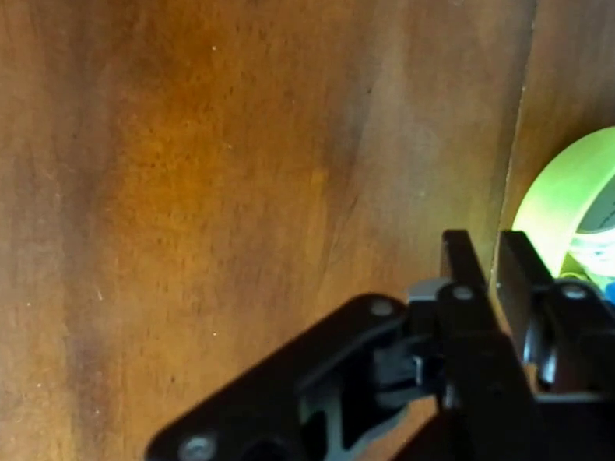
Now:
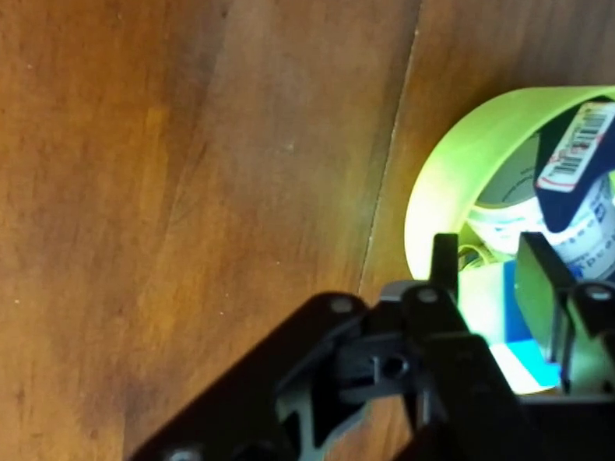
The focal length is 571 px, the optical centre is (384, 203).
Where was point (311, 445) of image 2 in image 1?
on the gripper
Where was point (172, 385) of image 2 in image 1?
hidden
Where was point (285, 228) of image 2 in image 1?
[419, 265]
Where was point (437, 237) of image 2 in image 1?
moved
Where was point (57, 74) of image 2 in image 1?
[249, 150]
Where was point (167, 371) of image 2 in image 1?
hidden
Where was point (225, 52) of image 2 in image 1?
[370, 121]
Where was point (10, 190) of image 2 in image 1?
[213, 243]
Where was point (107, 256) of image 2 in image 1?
[281, 294]
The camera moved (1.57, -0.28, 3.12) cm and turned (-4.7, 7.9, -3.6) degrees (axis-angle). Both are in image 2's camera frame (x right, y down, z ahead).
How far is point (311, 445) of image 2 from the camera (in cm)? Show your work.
Same point in image 1: it moves with the camera, so can't triangulate
Depth by eye ≈ 10.0 cm
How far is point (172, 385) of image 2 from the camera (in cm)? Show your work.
Same point in image 1: hidden, so can't triangulate
Depth by eye ≈ 20.0 cm
